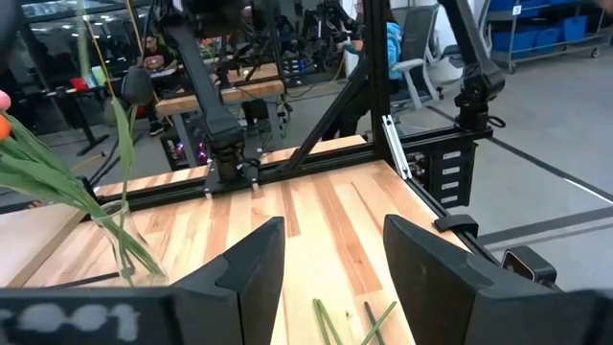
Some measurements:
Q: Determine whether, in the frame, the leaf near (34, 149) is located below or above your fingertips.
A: Above
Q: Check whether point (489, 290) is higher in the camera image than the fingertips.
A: No
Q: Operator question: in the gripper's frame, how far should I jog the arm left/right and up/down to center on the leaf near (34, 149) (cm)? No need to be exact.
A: Left 31 cm, down 3 cm
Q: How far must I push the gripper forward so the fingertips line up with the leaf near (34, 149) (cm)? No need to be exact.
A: 23 cm
